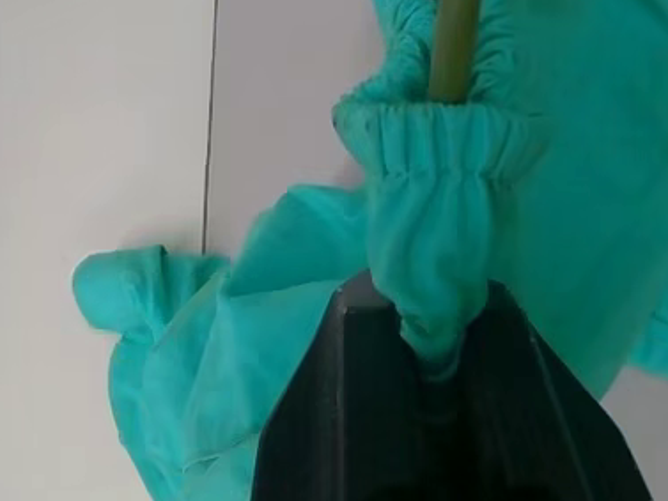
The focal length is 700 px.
- Compute the norm of the vector from the spot at pixel column 413, row 404 to the point located at column 436, row 144. (in millimeters) Just the number.
= 24
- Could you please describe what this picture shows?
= A dark gripper is pinching a gathered, elastic-looking part of a piece of teal fabric, with more of the fabric spread over a pale surface that has a thin dark seam and a yellowish-brown stick-like object visible at the top.
- Need depth of the spot at pixel column 392, row 363 from the camera. (in millimeters) Just the number.
= 65
- Say the depth of the point located at column 436, row 144. (in millimeters) Just the number.
= 65
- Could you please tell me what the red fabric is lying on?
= The fabric is actually teal, on a whitish surface.
